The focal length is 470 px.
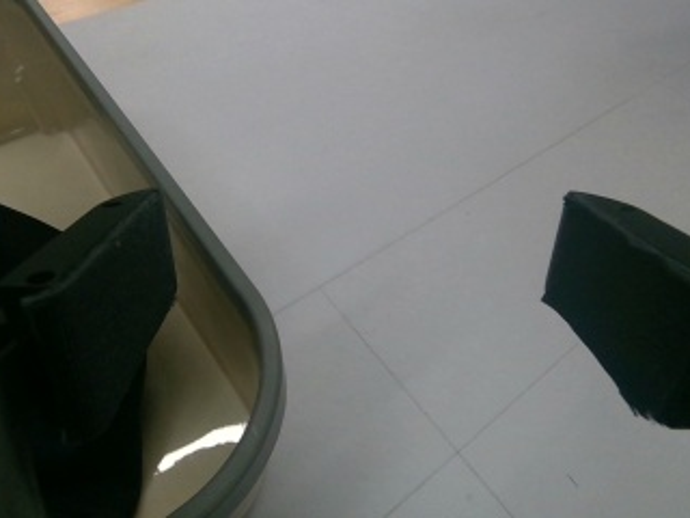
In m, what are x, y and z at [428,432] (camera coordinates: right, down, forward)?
(0.032, 0.068, 0.184)

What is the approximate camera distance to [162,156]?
0.860 feet

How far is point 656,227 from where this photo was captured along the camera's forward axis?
8.3 centimetres

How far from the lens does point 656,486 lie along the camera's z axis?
0.592 ft

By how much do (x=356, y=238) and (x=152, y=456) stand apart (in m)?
0.133

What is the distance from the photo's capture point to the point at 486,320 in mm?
217

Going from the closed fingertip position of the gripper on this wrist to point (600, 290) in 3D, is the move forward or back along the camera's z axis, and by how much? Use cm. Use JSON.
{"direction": "back", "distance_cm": 2.1}

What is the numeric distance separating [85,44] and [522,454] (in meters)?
0.368

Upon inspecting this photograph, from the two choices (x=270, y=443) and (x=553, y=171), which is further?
(x=553, y=171)

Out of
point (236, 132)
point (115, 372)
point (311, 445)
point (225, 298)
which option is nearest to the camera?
point (115, 372)

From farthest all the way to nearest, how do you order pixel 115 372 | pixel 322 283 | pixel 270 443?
1. pixel 322 283
2. pixel 270 443
3. pixel 115 372

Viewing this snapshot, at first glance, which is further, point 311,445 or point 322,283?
point 322,283

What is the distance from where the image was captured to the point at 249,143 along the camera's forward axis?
274 mm

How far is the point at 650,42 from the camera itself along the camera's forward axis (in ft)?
1.255

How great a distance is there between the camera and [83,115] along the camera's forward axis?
7.81 inches

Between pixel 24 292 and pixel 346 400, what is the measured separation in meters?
0.143

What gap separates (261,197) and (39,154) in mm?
128

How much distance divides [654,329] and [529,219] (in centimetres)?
19.1

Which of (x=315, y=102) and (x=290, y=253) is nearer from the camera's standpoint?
(x=290, y=253)

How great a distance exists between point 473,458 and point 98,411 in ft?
0.488

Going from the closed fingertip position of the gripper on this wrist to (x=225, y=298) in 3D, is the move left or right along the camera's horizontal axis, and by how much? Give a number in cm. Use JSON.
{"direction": "left", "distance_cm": 3.4}

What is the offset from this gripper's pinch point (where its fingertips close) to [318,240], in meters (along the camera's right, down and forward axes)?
(-0.015, -0.005, 0.128)

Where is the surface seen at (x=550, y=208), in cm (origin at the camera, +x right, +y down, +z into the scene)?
(11.4, -2.8, 26.4)

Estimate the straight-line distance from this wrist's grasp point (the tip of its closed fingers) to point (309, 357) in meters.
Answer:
0.103

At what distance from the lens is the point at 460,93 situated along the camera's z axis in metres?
0.321

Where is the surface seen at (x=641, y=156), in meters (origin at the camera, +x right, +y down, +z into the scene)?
(0.186, -0.064, 0.298)

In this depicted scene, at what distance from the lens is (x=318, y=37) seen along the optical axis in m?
0.347
